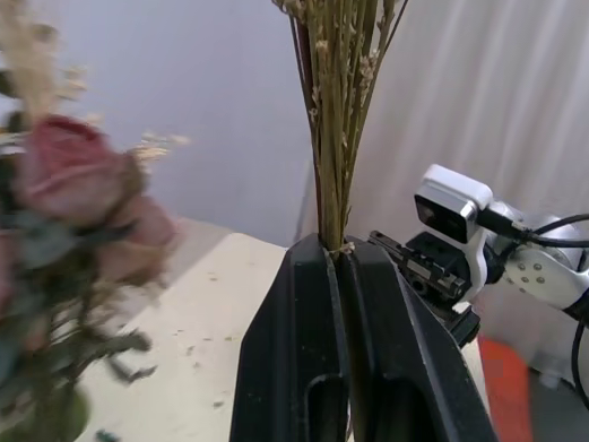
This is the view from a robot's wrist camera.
Query: Need to know how much deeper the spot at pixel x=121, y=226 is than the spot at pixel x=375, y=305. Report lengths in inches. No need to be exact.
Result: 4 in
Query: Order the spot at pixel x=314, y=7 and the spot at pixel x=216, y=388 by distance to the camera: which is closest?
Result: The spot at pixel x=314, y=7
Query: Which is closer to the camera if you compare the spot at pixel x=422, y=347 and the spot at pixel x=451, y=234?
Result: The spot at pixel x=422, y=347
Query: Under 9.8 in from the camera, the spot at pixel x=458, y=176?
Result: No
